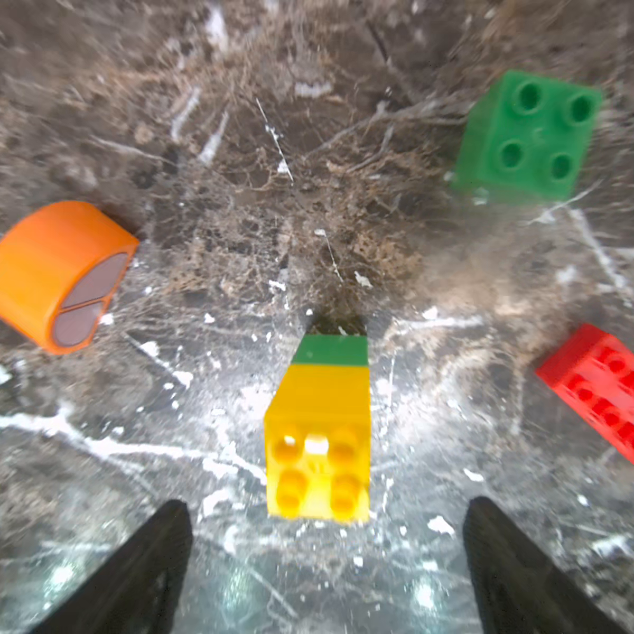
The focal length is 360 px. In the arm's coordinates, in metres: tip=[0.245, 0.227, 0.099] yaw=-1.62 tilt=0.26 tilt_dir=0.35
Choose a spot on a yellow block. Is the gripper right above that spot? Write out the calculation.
Yellow block: pixel (317, 419)
Going straight down, the gripper lands at: (334, 492)
Offset right in the image ≈ -0.005 m
Offset up in the image ≈ 0.020 m
Image right, in the arm's axes = (cos(yaw), sin(yaw)) = (cos(-1.62), sin(-1.62)) = (-0.049, -0.999)
Image up, in the arm's axes = (-sin(yaw), cos(yaw)) = (0.999, -0.049)
Move = offset right × image right + offset up × image up = -0.005 × (-0.049, -0.999) + 0.020 × (0.999, -0.049) = (0.020, 0.004) m
Goal = tip + move = (0.245, 0.227) + (0.020, 0.004) = (0.265, 0.231) m
Distance to move = √(0.020² + 0.004²) = 0.02040 m
Lined up (within 0.02 m)? 0.02040 ≥ 0.02, so no
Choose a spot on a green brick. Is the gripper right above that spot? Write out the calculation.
Green brick: pixel (324, 348)
Going straight down, the gripper lands at: (334, 492)
Offset right in the image ≈ -0.010 m
Offset up in the image ≈ 0.023 m
Image right, in the arm's axes = (cos(yaw), sin(yaw)) = (cos(-1.62), sin(-1.62)) = (-0.049, -0.999)
Image up, in the arm's axes = (-sin(yaw), cos(yaw)) = (0.999, -0.049)
Move = offset right × image right + offset up × image up = -0.010 × (-0.049, -0.999) + 0.023 × (0.999, -0.049) = (0.023, 0.009) m
Goal = tip + move = (0.245, 0.227) + (0.023, 0.009) = (0.268, 0.236) m
Distance to move = √(0.023² + 0.009²) = 0.025 m
Lined up (within 0.02 m)? 0.025 ≥ 0.02, so no
